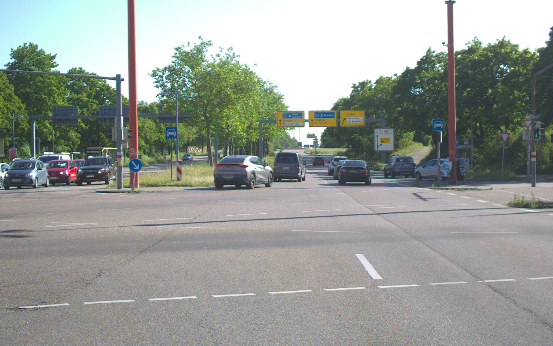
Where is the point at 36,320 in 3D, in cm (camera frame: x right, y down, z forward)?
(-230, 145, 953)

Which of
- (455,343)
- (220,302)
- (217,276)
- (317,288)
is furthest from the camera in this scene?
(217,276)

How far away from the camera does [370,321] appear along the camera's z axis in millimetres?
9466

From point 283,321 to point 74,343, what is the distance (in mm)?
2151

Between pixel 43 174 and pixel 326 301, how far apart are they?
41996mm

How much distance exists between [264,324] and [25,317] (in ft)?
7.82

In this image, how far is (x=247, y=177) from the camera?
45.5 m

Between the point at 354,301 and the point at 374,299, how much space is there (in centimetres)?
31

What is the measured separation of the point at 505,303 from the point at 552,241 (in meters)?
7.70

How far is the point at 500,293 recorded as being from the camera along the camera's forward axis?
11485mm

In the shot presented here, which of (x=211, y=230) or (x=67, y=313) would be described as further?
(x=211, y=230)

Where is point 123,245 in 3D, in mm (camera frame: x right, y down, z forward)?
(-2587, 1295, 16931)

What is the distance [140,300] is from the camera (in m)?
10.8

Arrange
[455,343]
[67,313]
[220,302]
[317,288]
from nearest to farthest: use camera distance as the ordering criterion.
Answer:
1. [455,343]
2. [67,313]
3. [220,302]
4. [317,288]

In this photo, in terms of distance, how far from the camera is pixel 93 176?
54.8 meters

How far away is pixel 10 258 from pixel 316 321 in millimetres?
7072

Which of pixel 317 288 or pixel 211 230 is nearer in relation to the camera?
pixel 317 288

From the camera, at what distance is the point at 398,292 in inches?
454

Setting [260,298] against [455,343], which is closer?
[455,343]

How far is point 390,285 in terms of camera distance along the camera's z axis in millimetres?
12017

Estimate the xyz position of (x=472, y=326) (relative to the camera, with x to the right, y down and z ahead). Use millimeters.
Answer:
(1872, 1473, 9337)

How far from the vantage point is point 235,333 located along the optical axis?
347 inches

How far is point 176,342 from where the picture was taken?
837cm
